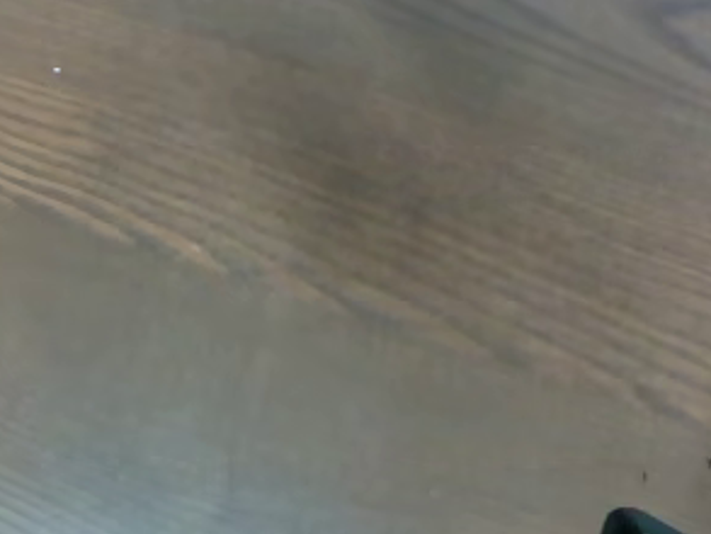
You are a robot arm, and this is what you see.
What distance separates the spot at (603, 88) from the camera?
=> 53.3 cm
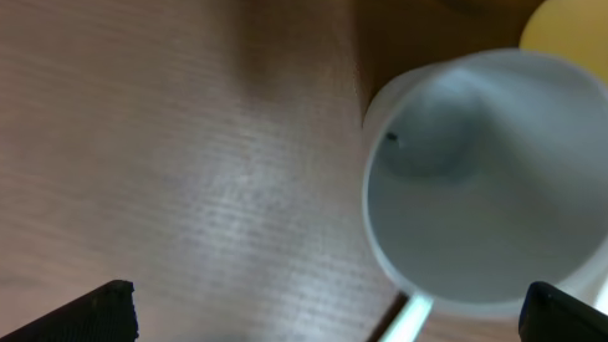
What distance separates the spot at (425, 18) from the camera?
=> 17.5 cm
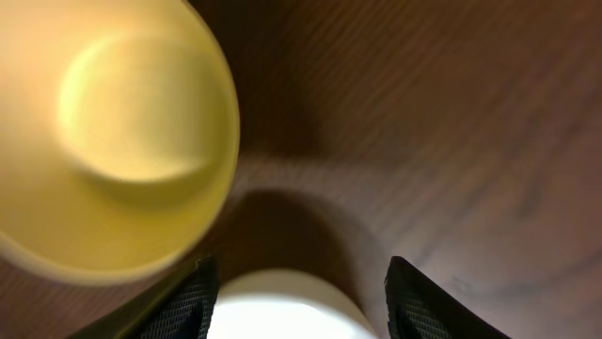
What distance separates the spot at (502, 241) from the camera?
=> 14.9 cm
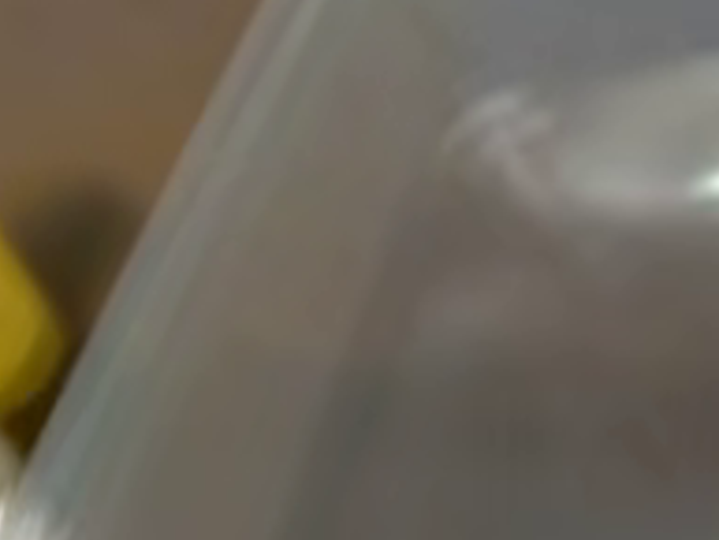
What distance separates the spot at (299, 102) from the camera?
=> 39.4 cm
